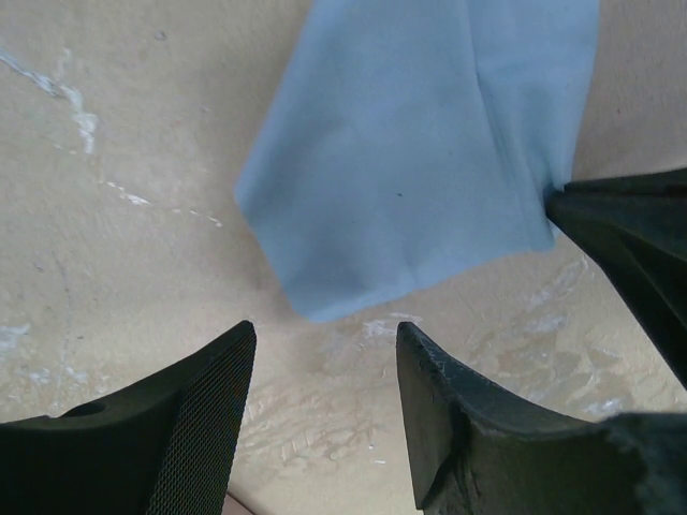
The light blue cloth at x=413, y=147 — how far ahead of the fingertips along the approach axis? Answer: 0.046 m
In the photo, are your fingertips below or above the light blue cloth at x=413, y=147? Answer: below
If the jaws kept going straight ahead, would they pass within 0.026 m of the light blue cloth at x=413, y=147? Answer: no
